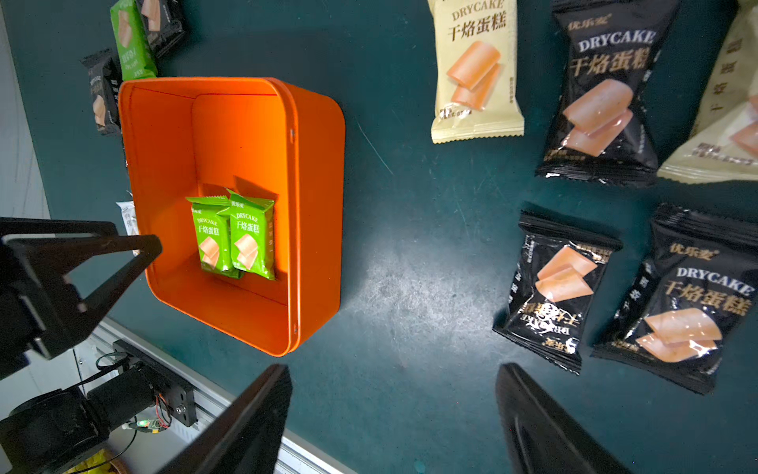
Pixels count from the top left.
Were the black cookie packet at (561, 264) moved across to the gripper's other side, would it appear right of the gripper in the image? Return JSON. -> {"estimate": "no"}
If the gripper shifted slightly right, as seen from its camera, would its distance to the pale yellow packet at (477, 111) become smaller or larger? Return JSON. -> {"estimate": "smaller"}
Would a small leftward step of the gripper, as seen by the wrist camera, shrink its side-to-side gap to the pale yellow packet at (477, 111)? Return JSON. -> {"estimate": "no"}
If objects were handed over in order from the top of the image to the bottom, which of the pale yellow packet at (477, 111) or the black cookie packet at (561, 264) would be handed over first? Return JSON. -> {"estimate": "the pale yellow packet"}
